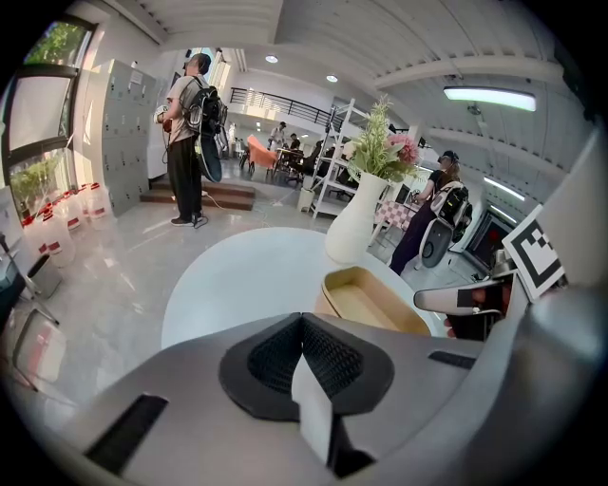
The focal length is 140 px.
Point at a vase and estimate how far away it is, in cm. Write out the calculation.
Position in the image: (349, 233)
Edges: (340, 212), (373, 225)
Size in the image = √((373 − 340)² + (225 − 212)²) = 35 px
Physical size ≈ 7.5 cm
Depth = focal length × physical size / size in the image = 140 × 7.5 / 35 = 30.0 cm
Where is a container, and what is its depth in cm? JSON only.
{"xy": [353, 294], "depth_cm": 22.6}
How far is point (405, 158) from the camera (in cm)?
20.5
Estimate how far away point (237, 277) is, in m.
0.220
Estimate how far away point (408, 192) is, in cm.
152.6
